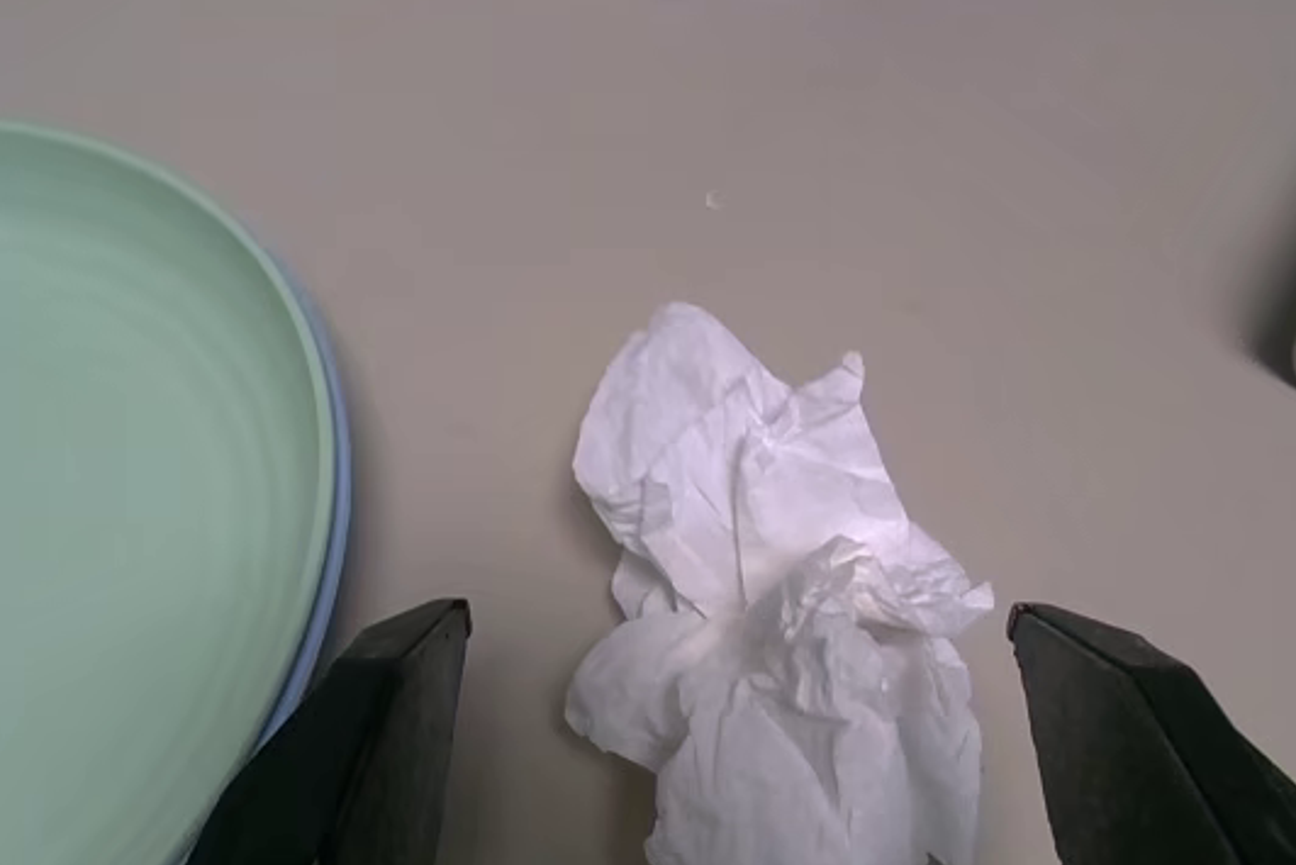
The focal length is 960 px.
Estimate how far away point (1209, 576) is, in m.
0.18
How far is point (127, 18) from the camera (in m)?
0.25
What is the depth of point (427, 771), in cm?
10.4
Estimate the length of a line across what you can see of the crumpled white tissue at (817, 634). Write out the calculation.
Actual size ≈ 5.4 cm
Endpoints: (615, 627), (954, 640)
Apparent size = √((954 − 615)² + (640 − 627)²) = 339 px
